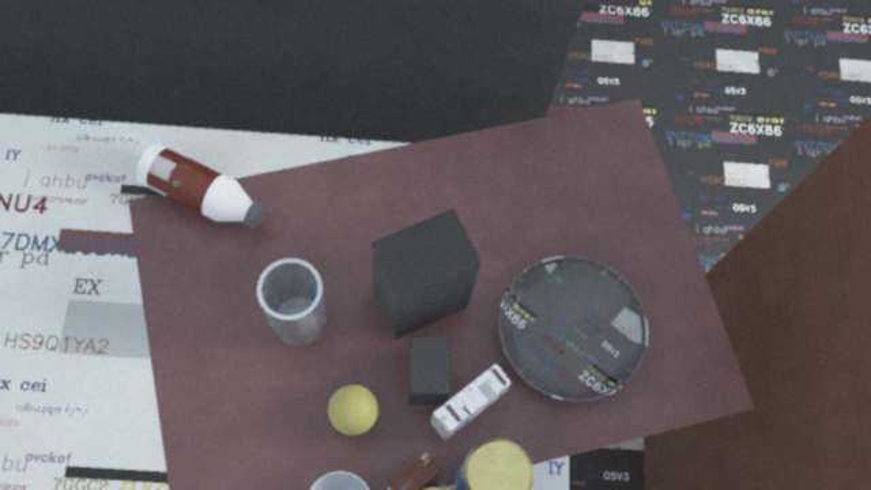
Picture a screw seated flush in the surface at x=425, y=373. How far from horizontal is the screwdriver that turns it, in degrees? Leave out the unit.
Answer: 90
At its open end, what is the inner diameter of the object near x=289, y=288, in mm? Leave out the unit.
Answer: 61
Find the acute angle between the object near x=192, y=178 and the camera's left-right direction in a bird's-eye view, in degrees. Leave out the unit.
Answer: 26
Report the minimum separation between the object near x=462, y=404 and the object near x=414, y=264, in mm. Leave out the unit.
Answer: 87
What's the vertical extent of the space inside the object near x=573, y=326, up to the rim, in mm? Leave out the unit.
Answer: 17
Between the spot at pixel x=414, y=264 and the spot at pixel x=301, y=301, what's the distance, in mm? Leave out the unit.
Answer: 213
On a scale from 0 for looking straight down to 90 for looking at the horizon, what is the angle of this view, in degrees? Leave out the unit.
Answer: 21
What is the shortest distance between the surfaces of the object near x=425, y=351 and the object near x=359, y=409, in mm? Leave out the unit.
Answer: 37
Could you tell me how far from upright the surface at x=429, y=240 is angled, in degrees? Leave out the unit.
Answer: 90
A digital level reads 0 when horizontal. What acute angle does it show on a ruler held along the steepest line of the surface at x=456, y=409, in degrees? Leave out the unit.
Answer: 0
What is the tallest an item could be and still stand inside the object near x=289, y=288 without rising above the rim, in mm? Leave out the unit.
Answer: 119
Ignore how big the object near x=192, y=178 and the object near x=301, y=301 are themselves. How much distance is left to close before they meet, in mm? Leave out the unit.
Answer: 91
